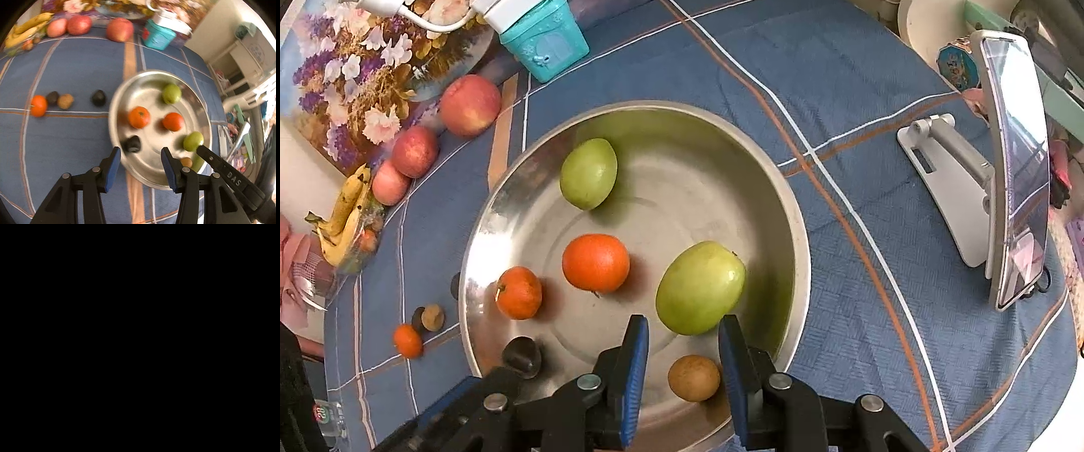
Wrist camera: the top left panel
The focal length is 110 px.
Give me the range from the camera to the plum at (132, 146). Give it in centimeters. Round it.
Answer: 15 centimeters.
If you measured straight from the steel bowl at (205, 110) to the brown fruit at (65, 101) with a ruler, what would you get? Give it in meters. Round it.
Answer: 0.30 meters.
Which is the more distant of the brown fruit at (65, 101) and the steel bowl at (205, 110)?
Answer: The steel bowl.
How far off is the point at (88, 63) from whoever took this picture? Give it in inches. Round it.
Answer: 7 inches.
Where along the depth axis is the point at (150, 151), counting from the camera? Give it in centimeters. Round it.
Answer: 18 centimeters.
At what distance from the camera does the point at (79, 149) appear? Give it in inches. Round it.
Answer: 6 inches.
